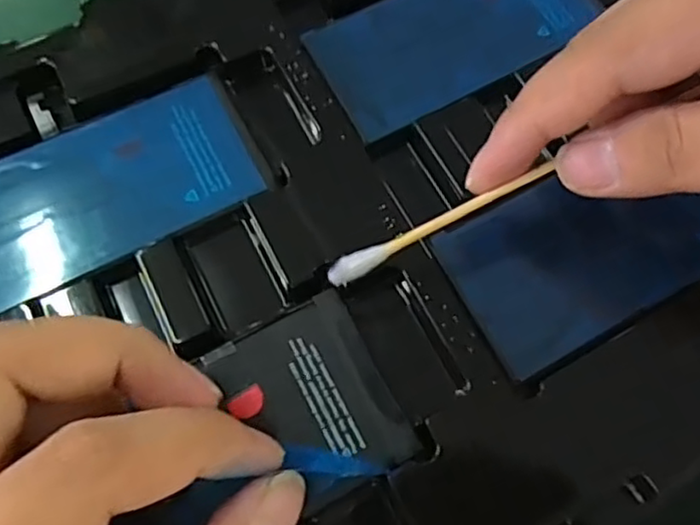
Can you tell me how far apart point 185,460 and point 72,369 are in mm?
31

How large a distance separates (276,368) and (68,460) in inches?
2.64

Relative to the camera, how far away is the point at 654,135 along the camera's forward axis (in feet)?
0.461

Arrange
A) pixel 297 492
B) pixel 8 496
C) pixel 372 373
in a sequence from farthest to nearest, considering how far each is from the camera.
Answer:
pixel 372 373
pixel 297 492
pixel 8 496

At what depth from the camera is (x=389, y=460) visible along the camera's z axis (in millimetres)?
172

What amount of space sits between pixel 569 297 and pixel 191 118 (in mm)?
129

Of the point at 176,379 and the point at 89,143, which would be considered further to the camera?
the point at 89,143

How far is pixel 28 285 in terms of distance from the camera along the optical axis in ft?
0.633

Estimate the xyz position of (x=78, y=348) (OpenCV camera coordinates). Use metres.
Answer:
(-0.056, 0.018, 0.144)

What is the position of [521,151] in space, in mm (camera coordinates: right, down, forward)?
(42, -27, 155)

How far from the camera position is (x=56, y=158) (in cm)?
20.9

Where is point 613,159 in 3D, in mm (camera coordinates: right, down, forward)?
(63, -24, 150)

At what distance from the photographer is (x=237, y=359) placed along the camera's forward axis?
0.184 metres

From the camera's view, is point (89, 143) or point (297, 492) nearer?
point (297, 492)

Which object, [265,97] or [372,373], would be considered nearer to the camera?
[372,373]

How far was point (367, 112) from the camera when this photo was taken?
0.208 m

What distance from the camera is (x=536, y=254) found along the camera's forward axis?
0.191 meters

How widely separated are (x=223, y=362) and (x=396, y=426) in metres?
0.050

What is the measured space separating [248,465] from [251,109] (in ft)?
0.393

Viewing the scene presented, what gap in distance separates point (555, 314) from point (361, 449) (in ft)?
0.216

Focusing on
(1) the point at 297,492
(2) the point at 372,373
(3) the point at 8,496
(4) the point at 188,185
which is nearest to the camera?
(3) the point at 8,496

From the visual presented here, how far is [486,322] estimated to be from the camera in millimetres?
184

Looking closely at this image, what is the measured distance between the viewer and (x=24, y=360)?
139mm
